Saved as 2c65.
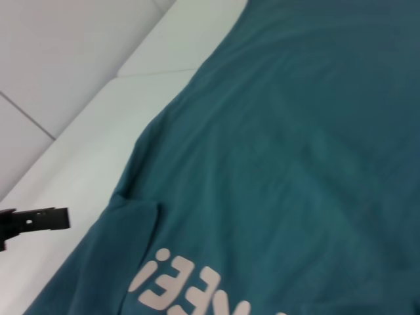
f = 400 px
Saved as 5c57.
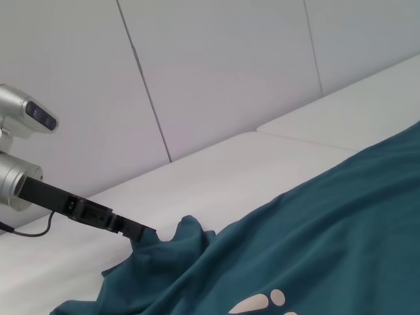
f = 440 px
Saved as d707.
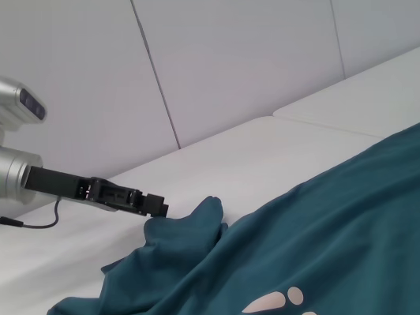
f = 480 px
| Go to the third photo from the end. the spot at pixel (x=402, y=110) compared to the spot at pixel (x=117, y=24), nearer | The spot at pixel (x=402, y=110). |
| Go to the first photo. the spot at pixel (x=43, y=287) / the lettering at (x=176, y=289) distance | 229 mm. |
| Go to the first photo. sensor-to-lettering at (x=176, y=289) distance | 351 mm. |
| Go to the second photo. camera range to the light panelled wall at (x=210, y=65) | 880 mm. |
